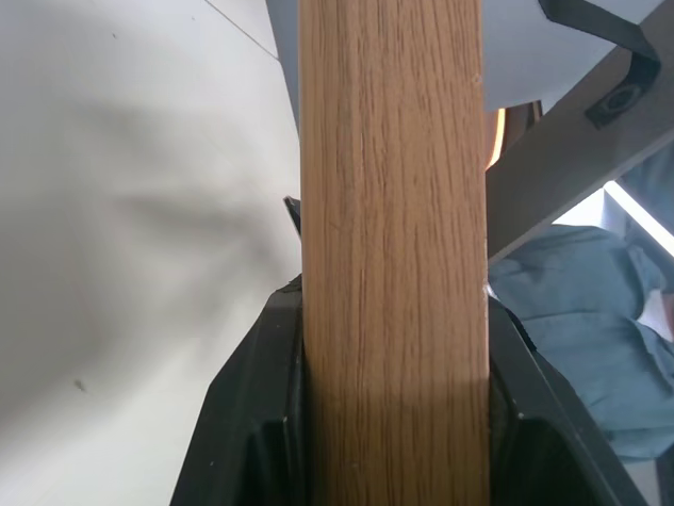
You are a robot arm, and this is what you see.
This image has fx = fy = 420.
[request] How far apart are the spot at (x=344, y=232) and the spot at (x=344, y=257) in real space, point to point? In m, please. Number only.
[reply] 0.004
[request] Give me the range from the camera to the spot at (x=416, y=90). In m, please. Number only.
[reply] 0.067
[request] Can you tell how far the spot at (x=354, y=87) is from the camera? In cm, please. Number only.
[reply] 6.8
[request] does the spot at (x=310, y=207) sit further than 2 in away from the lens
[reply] yep
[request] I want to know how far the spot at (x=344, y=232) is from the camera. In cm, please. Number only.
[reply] 6.5
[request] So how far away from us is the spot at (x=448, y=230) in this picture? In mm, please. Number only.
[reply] 65
